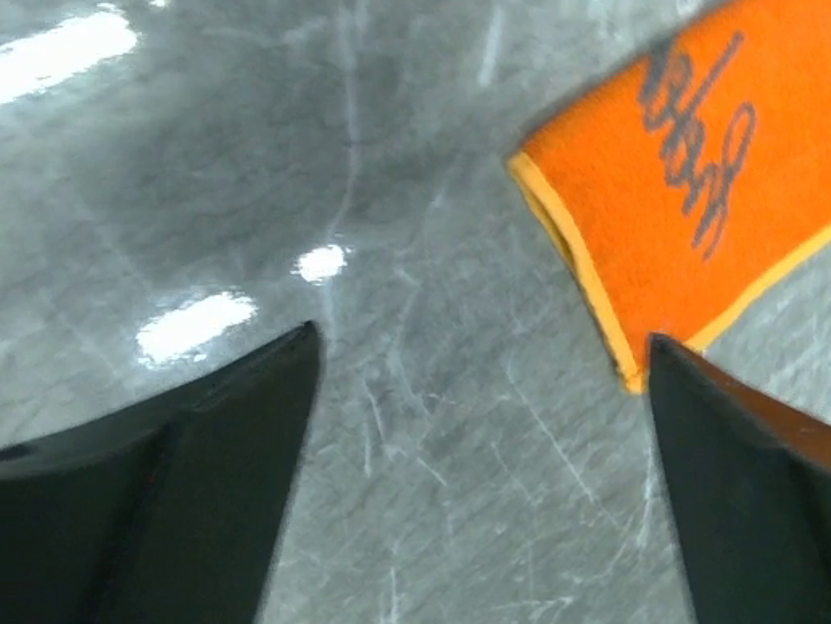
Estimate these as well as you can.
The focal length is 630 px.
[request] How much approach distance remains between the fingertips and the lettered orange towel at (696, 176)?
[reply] Looking down the gripper's axis, the fingertips are behind the lettered orange towel at (696, 176) by 10.8 centimeters.
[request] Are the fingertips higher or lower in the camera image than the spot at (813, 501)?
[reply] The fingertips are higher in the camera image.
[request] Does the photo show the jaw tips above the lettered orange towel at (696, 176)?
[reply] No.
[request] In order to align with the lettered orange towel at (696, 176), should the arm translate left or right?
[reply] Compared with the jaws, the lettered orange towel at (696, 176) is off to the right.
